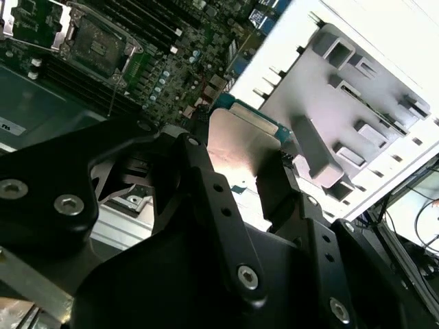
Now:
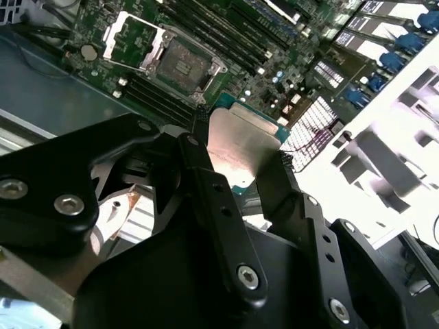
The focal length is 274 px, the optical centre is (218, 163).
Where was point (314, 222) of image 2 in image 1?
on the gripper
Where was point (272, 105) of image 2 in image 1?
[193, 87]
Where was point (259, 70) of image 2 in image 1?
[172, 49]
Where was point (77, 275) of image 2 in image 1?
on the gripper
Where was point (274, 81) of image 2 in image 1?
[191, 61]
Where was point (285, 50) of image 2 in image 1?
[197, 28]
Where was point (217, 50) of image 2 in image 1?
[130, 29]
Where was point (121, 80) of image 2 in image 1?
[33, 60]
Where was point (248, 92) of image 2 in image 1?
[167, 73]
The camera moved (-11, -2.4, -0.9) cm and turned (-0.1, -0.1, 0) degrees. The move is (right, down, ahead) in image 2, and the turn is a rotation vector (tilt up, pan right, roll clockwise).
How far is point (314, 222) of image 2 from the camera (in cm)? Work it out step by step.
In image 1: it moves with the camera, so can't triangulate
Estimated depth ≈ 9.8 cm
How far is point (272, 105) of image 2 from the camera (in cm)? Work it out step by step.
In image 1: (193, 87)
Lens distortion: small
Without the rotation = (193, 87) rotated by (0.1, 0.1, 0) degrees = (193, 86)
Shift in x = 193 - 272 = -79 px
Pixels from centre = 193 - 218 = -25 px
Depth = (focal length × move right - pixels from centre × move ahead) / shift = (274 × (-11) - (-25) × (-0.9)) / (-79) = (-3014 - 22.5) / (-79) = -3036.5 / (-79) = 38.4 cm
